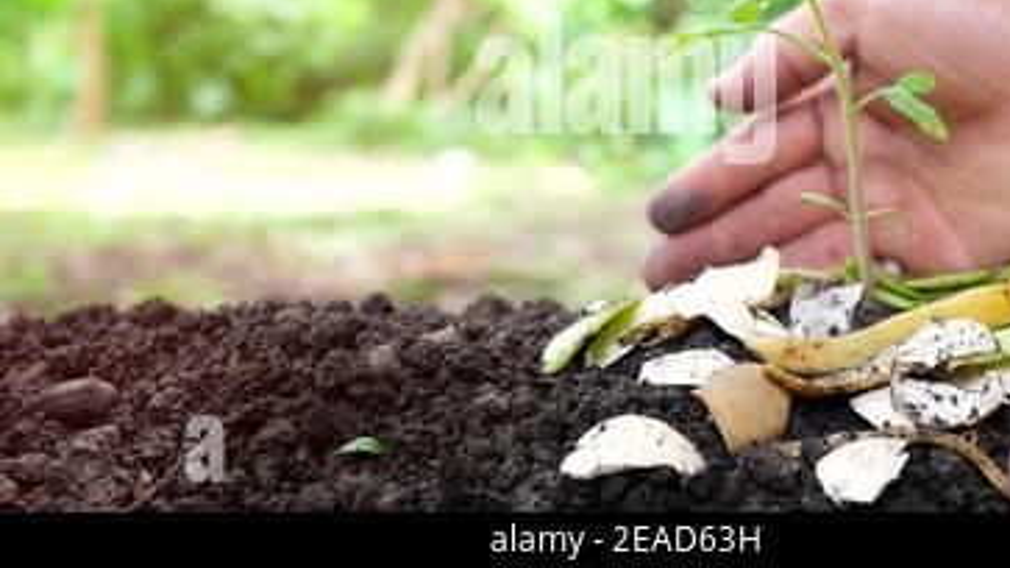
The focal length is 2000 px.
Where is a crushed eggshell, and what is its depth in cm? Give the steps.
Pixel: (630, 449)
Edges: (566, 458), (694, 446)
Size in pixels = sqrt((694 - 566)**2 + (458 - 446)**2) = 129 px
True size ~ 3.9 cm
Distance = focal length * true size / size in pixels = 2000 * 3.9 / 129 = 60.5 cm
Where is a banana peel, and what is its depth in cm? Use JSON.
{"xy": [905, 327], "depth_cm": 68.6}
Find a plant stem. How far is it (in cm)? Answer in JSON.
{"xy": [841, 93], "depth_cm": 71.8}
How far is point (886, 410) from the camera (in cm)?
64.2
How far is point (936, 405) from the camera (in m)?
0.639
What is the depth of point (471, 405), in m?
0.644
